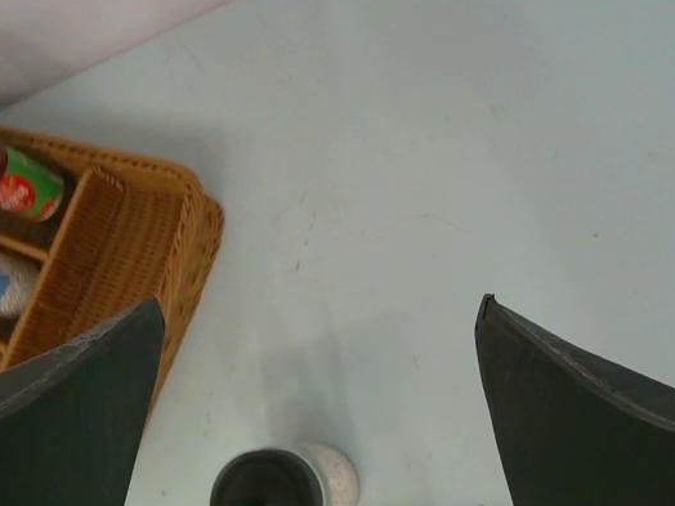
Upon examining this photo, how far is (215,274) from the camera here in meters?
0.488

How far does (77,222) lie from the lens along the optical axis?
0.485 m

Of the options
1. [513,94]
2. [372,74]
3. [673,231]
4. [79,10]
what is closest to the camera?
[673,231]

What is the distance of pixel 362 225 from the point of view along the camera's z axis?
1.521 ft

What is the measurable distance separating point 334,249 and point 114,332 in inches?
13.99

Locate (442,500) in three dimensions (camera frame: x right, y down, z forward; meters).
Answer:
(0.073, 0.172, 0.387)

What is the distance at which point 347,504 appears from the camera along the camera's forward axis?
38.1 centimetres

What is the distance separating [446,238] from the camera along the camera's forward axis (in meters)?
0.441

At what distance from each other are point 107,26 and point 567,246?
0.499 m

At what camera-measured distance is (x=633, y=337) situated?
15.12 inches

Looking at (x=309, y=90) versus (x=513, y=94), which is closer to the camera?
(x=513, y=94)

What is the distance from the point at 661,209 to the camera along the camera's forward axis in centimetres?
40.4

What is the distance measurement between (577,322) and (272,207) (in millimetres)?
263

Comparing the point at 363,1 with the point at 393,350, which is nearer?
the point at 393,350

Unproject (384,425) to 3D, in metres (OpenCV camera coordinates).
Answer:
(0.035, 0.128, 0.412)

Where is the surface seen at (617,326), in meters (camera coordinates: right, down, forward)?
(0.194, 0.051, 0.389)

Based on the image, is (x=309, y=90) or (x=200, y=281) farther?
(x=309, y=90)

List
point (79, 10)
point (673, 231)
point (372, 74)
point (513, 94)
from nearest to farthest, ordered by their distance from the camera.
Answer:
point (673, 231) → point (513, 94) → point (372, 74) → point (79, 10)

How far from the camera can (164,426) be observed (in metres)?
0.460

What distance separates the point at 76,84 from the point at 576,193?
526mm

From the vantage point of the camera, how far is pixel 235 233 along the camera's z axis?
49.5 centimetres

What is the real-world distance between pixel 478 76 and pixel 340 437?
1.040ft

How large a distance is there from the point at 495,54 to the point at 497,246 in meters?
0.172
